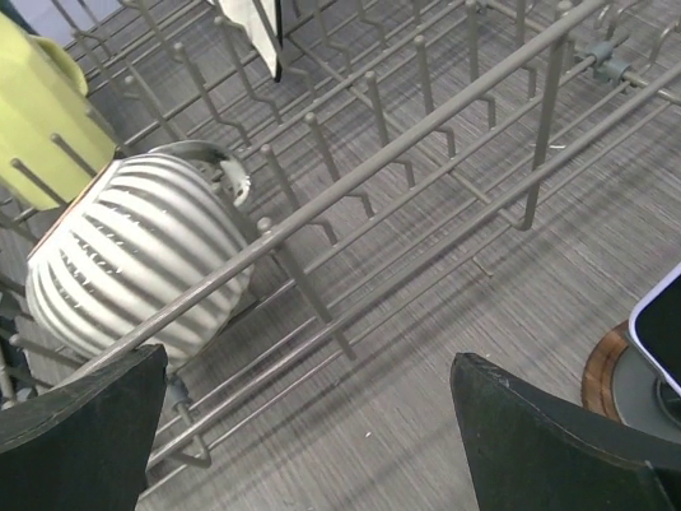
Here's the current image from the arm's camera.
<question>If the hand sits mid-frame, which side of it, left or right, has less room to spare because of the phone at [676, 319]?</question>
<answer>Right.</answer>
<question>Are both of these false from the camera's view: 'the phone at [676, 319] is right of the gripper' and 'the gripper is left of the phone at [676, 319]'?</question>
<answer>No.</answer>
